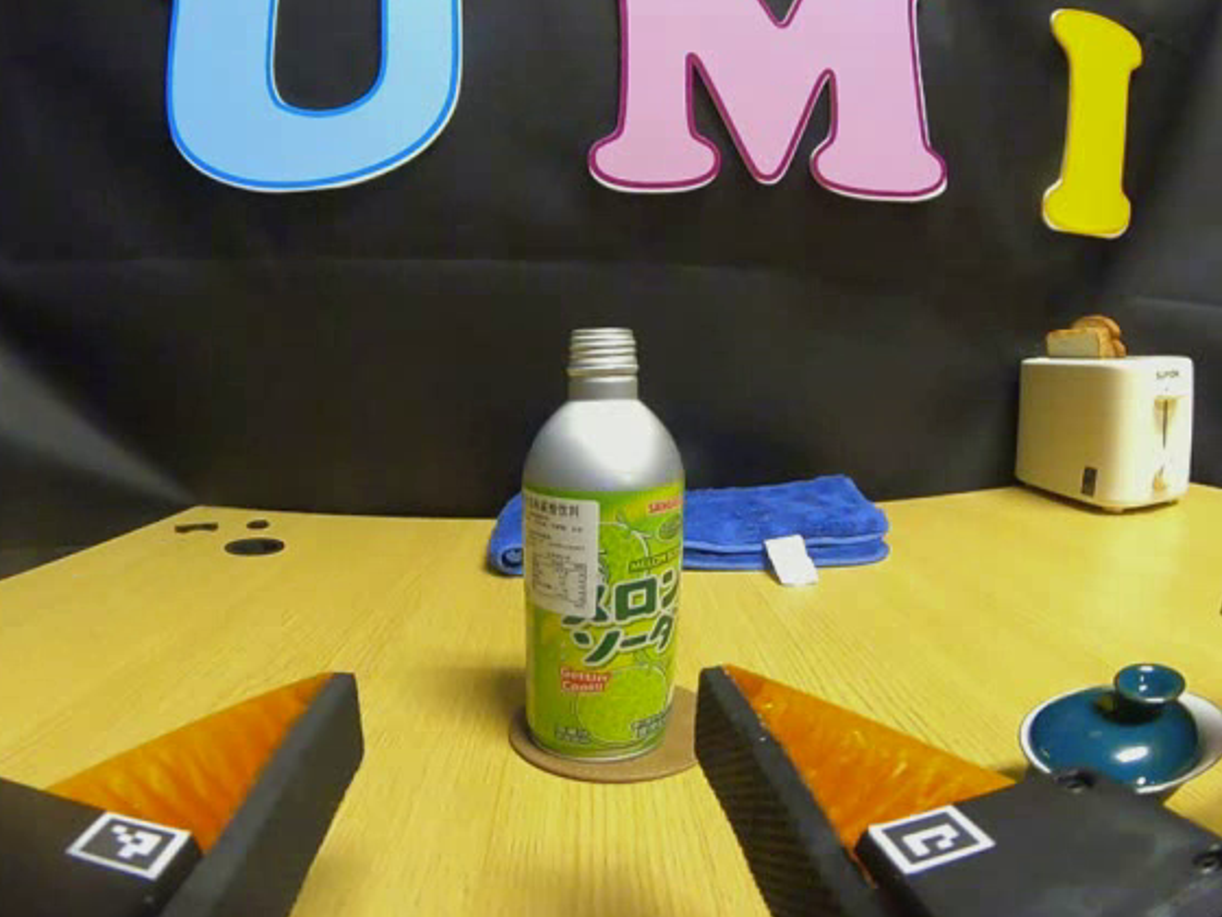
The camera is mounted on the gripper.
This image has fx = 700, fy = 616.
required jaw opening for the bottle @ (598, 485) (millimetres): 58
nearest to cam (the round brown coaster @ (666, 758)|the white toaster @ (1103, 405)): round brown coaster
lens-to-bottle @ (598, 485) distance (millimetres): 240
